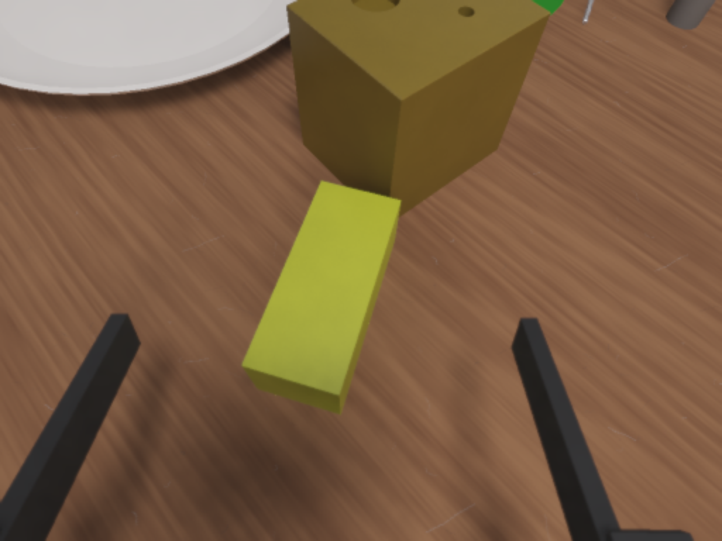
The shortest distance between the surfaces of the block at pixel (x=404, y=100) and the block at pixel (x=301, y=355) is 0.6 cm.
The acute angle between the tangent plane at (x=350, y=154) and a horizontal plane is 90°.
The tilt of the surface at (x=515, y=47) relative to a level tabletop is 90°.
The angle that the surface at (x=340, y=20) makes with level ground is 0°.
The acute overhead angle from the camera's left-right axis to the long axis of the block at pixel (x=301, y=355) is 74°.
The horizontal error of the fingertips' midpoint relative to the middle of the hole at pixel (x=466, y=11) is 13.2 cm.
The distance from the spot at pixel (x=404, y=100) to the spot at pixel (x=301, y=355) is 9.2 cm.
